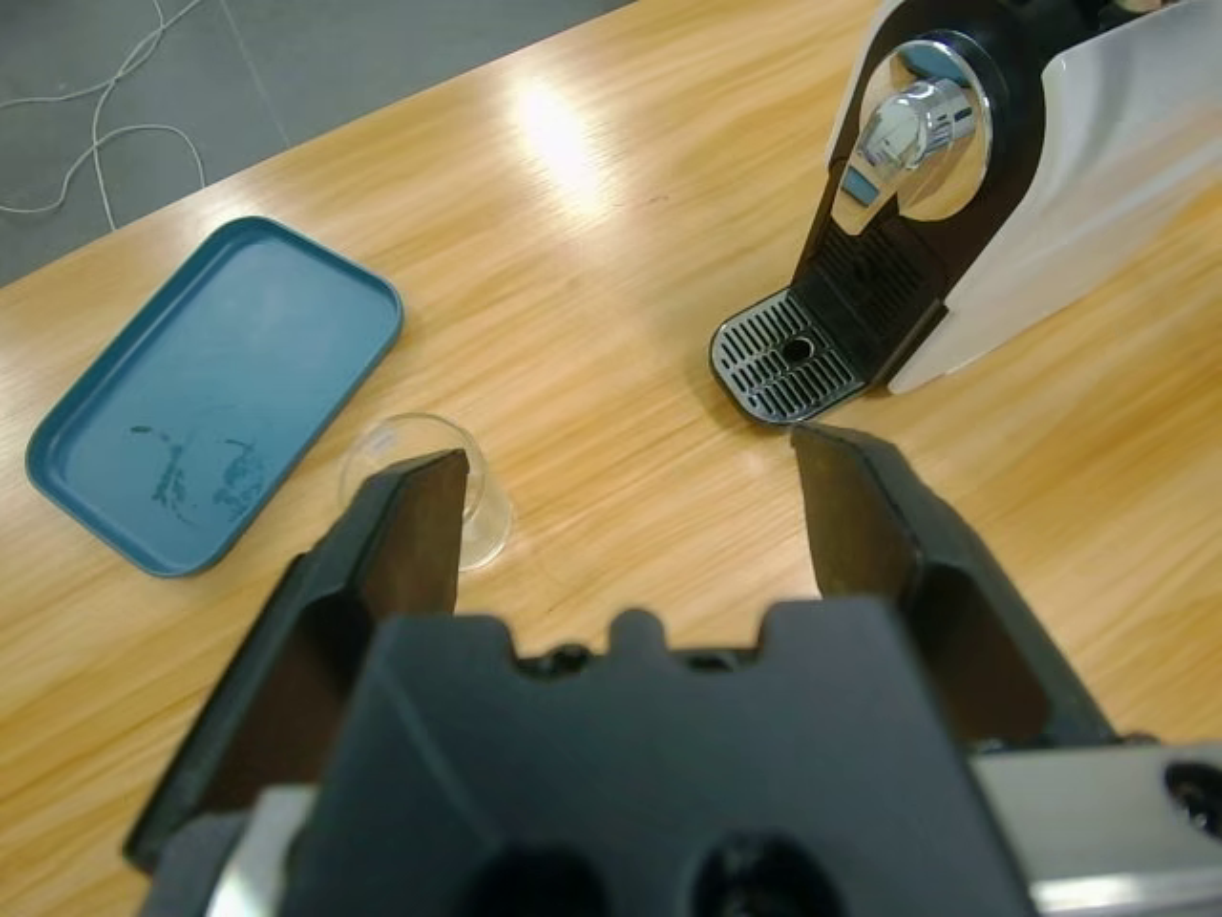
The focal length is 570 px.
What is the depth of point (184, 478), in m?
0.37
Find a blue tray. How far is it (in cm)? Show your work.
Position in the image: (201, 405)
Edges: (96, 533), (324, 248)
Span in the image = sqrt((324 - 96)^2 + (533 - 248)^2) = 365 px
Physical span ≈ 24.2 cm
Depth = focal length * physical span / span in the image = 570 * 24.2 / 365 = 37.8 cm
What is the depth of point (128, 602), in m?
0.35
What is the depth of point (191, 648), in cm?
33.7
